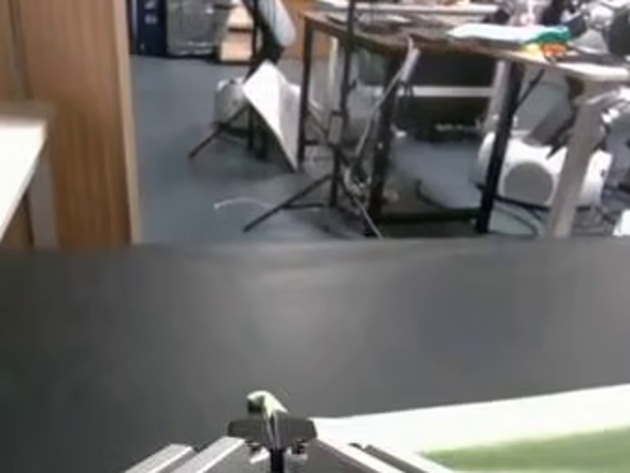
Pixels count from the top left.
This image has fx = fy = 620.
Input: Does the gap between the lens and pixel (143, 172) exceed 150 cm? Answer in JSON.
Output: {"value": true}
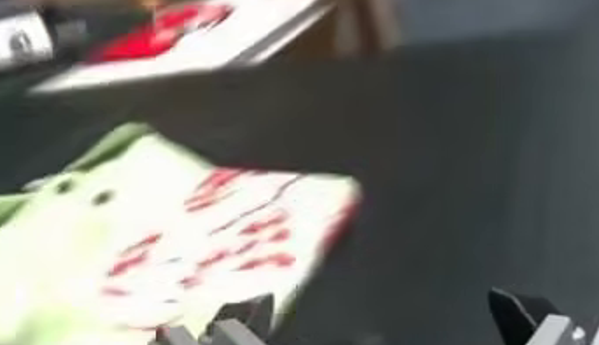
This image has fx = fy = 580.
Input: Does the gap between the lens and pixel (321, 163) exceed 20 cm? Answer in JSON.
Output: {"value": true}
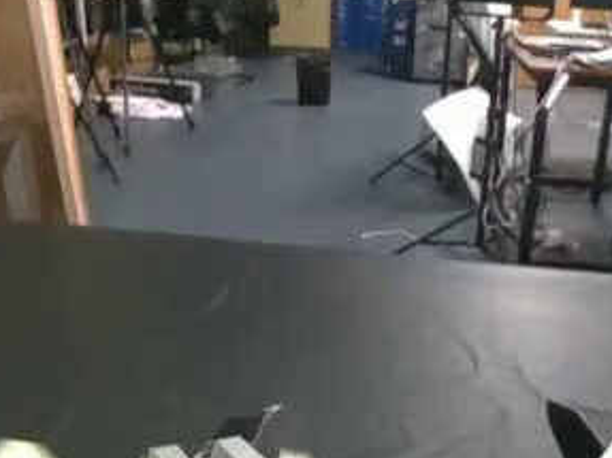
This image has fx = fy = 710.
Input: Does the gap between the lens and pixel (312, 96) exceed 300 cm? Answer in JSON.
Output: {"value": true}
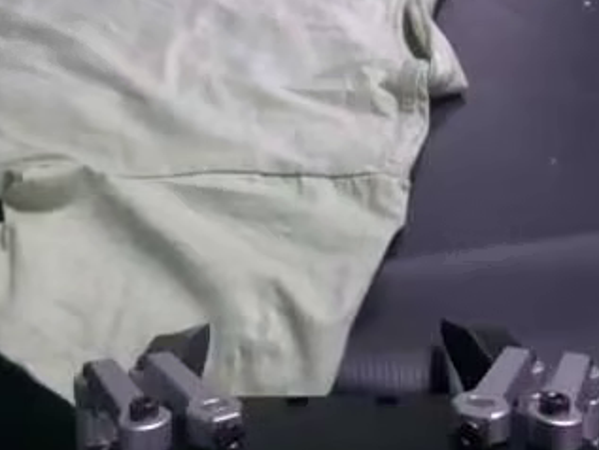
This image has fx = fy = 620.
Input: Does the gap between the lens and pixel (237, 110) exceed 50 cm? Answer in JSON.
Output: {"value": false}
